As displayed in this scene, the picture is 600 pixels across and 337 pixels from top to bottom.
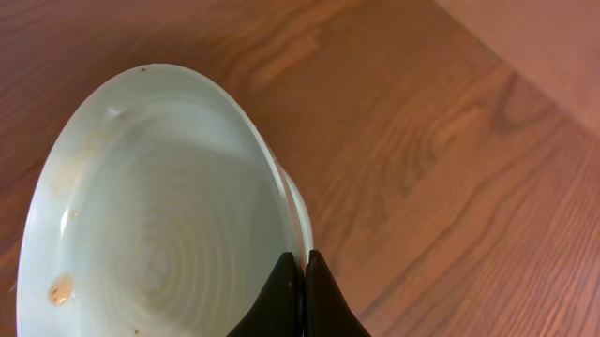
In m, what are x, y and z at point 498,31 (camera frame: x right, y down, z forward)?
(0.255, -0.173, 0.382)

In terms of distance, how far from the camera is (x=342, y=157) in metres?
0.300

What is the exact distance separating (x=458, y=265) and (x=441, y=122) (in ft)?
0.496

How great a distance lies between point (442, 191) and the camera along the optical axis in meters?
0.305

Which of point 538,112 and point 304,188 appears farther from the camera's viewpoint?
point 538,112

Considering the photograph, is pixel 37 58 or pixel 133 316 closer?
pixel 133 316

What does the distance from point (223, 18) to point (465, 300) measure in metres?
0.372

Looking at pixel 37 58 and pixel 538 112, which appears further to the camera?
pixel 538 112

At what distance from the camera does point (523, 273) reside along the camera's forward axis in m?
0.290

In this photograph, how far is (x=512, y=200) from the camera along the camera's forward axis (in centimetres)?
31.6

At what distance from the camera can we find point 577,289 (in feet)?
0.964

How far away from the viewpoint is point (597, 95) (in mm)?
367

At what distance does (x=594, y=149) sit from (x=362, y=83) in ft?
0.960

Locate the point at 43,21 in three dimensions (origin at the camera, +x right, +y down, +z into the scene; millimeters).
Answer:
(-249, -144, 296)

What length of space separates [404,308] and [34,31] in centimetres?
43.0

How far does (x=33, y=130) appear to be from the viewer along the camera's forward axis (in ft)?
0.852

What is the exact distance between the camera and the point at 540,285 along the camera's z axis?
0.948ft
